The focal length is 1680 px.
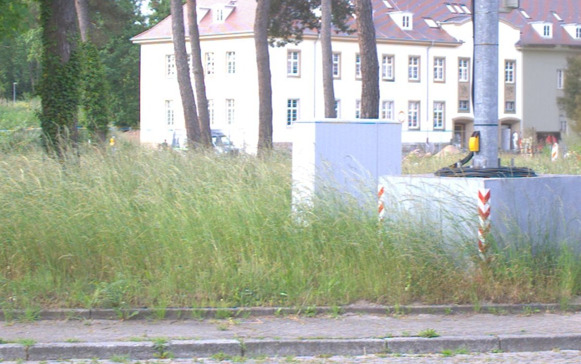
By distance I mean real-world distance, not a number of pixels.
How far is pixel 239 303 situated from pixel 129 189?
7.10 ft

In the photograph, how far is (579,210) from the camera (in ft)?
49.3

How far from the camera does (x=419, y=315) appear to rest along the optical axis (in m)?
14.0

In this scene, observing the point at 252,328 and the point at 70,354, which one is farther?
the point at 252,328

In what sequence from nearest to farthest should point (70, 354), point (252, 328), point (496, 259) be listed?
point (70, 354) → point (252, 328) → point (496, 259)

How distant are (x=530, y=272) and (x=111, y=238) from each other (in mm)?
3598

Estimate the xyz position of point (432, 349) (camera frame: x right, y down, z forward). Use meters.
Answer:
(1.06, 1.23, 12.53)

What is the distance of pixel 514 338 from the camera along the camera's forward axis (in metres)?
12.9

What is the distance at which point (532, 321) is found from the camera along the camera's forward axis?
13986 millimetres

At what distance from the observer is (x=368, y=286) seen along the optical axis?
46.8 ft

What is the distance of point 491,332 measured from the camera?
13.2 meters

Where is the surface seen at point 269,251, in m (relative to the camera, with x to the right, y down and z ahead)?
(-0.18, 0.59, 14.47)

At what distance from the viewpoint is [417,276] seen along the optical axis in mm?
14265

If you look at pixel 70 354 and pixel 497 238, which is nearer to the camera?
pixel 70 354

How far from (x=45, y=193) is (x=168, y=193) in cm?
142

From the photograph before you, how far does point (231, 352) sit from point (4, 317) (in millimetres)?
2191

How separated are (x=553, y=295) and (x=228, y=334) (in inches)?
118

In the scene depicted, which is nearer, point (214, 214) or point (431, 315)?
point (431, 315)

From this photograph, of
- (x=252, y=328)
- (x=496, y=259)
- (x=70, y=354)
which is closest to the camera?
(x=70, y=354)

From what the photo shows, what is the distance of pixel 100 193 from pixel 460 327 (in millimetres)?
3325

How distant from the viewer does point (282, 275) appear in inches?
563

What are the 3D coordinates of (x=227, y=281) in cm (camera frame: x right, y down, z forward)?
(-53, 83, 1416)

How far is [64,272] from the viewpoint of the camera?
14070 millimetres
